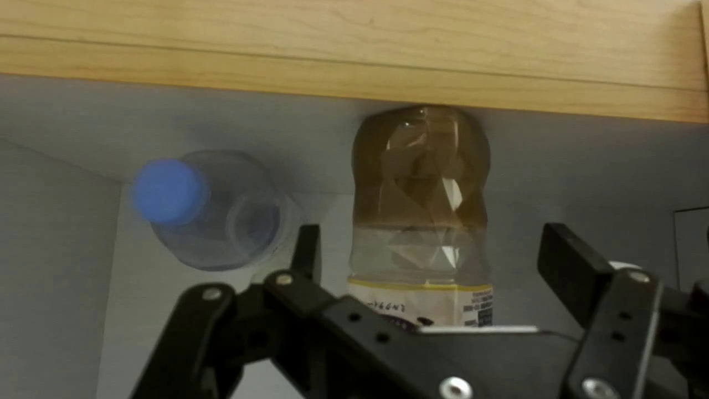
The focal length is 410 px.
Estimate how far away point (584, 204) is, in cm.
44.3
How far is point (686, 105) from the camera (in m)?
0.193
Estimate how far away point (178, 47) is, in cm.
17.0
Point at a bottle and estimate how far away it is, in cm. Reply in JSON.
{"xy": [419, 277], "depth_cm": 17.0}
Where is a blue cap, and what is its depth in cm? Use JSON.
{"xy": [170, 189], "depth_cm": 18.2}
